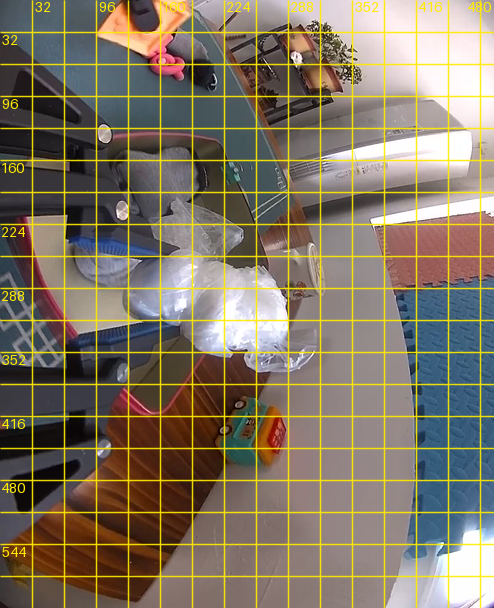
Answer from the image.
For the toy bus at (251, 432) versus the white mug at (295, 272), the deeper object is the white mug.
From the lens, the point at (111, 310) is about 18.5 centimetres away.
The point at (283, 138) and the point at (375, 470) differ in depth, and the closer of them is the point at (375, 470).
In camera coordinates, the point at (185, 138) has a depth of 20.7 centimetres.
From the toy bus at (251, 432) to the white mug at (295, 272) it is 22.2 centimetres.
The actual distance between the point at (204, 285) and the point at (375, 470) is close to 25.8 centimetres.
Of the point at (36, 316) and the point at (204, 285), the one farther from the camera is the point at (36, 316).
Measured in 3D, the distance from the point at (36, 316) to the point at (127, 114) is 23.4 centimetres.
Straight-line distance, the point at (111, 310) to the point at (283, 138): 160.9 centimetres.
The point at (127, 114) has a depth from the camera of 20.9 centimetres.
